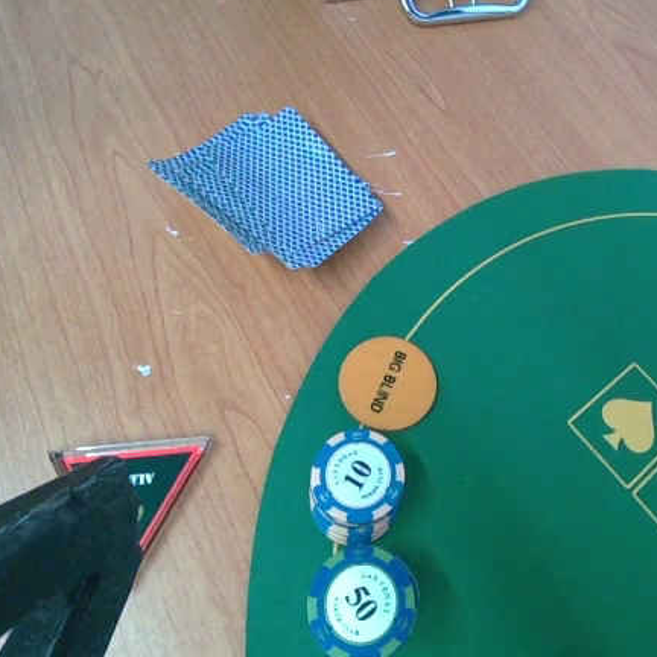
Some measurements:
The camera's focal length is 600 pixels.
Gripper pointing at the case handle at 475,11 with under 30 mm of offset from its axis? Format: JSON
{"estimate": false}
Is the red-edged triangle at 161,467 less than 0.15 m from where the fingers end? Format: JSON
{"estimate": false}
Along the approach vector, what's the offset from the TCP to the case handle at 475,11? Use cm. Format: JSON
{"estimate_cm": 42.1}
